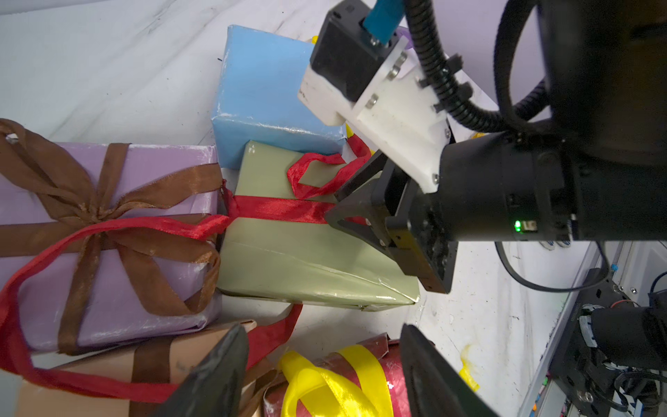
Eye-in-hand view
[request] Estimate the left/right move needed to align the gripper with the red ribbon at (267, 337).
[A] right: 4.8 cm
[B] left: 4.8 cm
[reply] B
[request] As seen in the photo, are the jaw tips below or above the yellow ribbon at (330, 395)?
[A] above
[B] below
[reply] A
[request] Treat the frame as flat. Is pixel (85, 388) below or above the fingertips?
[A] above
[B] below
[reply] B
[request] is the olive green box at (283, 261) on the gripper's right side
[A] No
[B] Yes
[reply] A
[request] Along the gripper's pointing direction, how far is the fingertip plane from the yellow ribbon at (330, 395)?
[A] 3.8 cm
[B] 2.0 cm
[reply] B
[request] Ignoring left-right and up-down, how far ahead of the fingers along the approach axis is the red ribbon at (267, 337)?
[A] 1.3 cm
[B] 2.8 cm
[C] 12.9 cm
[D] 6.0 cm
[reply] D
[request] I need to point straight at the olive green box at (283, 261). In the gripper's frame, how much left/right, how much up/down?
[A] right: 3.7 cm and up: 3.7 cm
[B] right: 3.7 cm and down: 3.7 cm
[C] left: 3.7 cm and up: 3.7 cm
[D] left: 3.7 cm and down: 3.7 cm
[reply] D
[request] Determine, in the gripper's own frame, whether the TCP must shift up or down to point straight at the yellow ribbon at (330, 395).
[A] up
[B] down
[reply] B
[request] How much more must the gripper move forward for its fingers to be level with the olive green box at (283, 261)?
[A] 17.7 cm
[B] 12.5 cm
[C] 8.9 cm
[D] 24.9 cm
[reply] C
